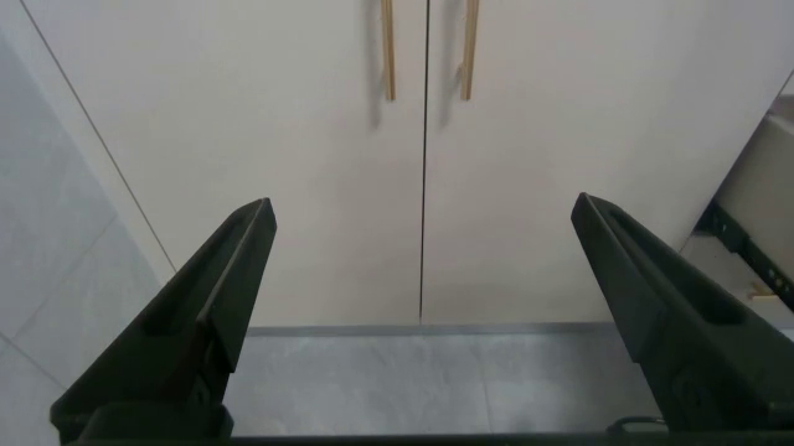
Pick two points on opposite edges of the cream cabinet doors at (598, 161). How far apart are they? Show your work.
Physical size ≈ 38.9 cm
Endpoints: (427, 161), (733, 161)
Apparent size = 733 - 427 = 306 px
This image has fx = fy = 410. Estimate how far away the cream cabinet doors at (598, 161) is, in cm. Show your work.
Depth = focal length · physical size / apparent size = 410 · 38.9 / 306 = 52.1 cm
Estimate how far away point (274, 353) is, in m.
0.841
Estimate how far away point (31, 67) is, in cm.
43.9
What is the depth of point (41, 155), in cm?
45.9
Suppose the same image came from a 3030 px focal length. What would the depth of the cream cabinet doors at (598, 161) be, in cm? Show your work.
Depth = focal length · physical size / apparent size = 3030 · 38.9 / 306 = 385.2 cm
